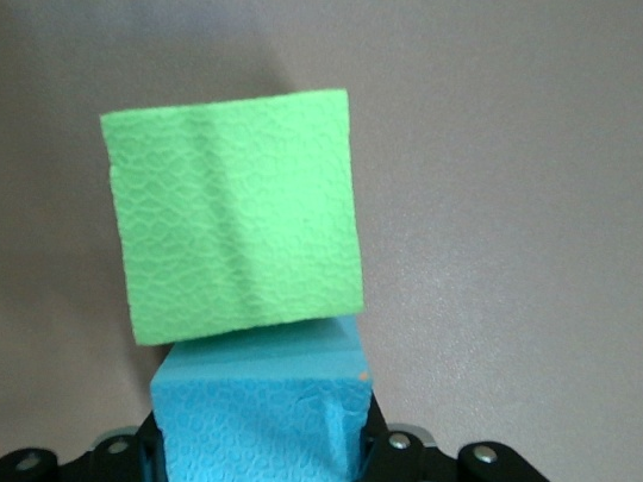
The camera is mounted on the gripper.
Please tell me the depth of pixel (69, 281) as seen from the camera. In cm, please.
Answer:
17.6 cm
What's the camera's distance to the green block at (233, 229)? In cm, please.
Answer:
11.8 cm
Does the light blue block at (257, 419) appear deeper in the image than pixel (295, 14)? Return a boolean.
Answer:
false
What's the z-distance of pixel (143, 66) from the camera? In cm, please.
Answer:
16.5 cm
